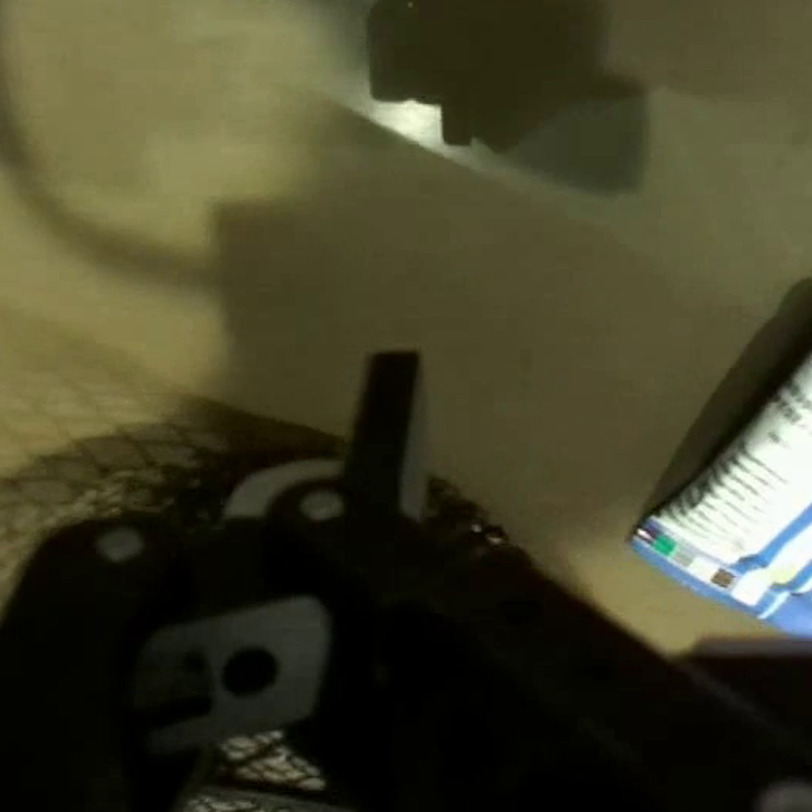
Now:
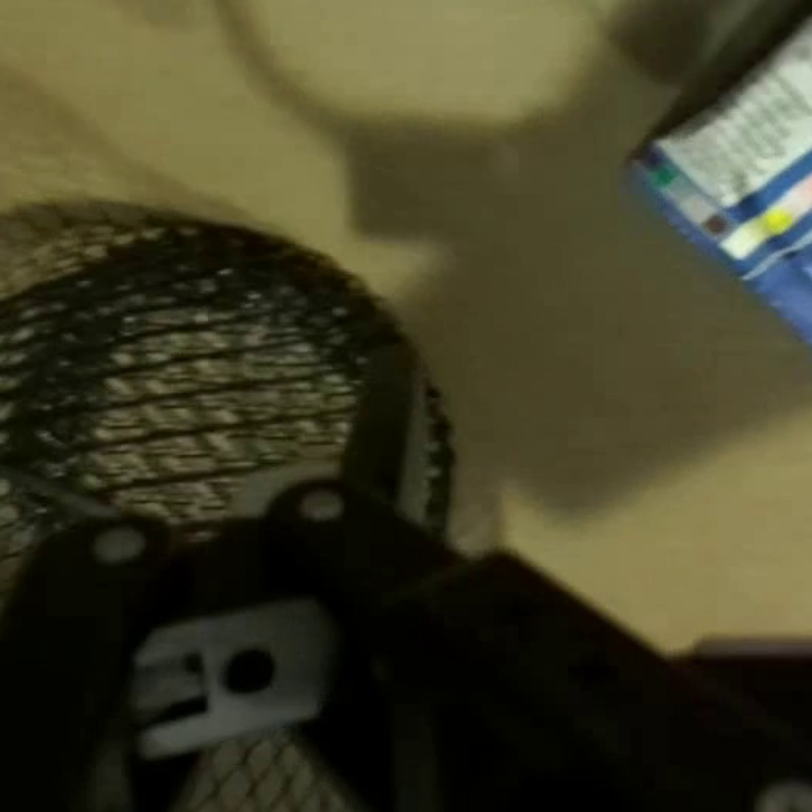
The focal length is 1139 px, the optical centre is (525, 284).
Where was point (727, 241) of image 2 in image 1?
[736, 590]
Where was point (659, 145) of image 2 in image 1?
[655, 522]
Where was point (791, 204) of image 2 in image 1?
[790, 556]
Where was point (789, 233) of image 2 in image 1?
[794, 580]
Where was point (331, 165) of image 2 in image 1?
hidden
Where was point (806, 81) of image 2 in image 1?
[779, 458]
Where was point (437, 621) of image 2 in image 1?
on the gripper
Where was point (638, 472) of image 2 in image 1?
hidden
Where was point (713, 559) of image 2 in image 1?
out of view
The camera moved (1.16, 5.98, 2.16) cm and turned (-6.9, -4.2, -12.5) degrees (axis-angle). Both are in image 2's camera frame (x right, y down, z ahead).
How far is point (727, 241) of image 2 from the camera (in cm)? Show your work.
In image 1: (736, 590)
Lens distortion: small
Corrected for the turn = (736, 590) rotated by (6.9, 4.2, 12.5) degrees = (760, 498)
Shift in y = 498 − 241 = 257 px
Pixels from centre = 498 − 284 = 214 px
Depth = (focal length × move down − pixels from centre × move ahead) ÷ shift = (1139 × 5.98 − 214 × 2.16) ÷ 257 = (6811.22 − 462.24) ÷ 257 = 6348.98 ÷ 257 = 24.7 cm
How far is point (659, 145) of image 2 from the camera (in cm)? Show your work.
In image 1: (655, 522)
Lens distortion: small
Corrected for the turn = (655, 522) rotated by (6.9, 4.2, 12.5) degrees = (697, 415)
Shift in y = 415 − 145 = 270 px
Pixels from centre = 415 − 284 = 131 px
Depth = (focal length × move down − pixels from centre × move ahead) ÷ shift = (1139 × 5.98 − 131 × 2.16) ÷ 270 = (6811.22 − 282.96) ÷ 270 = 6528.26 ÷ 270 = 24.2 cm
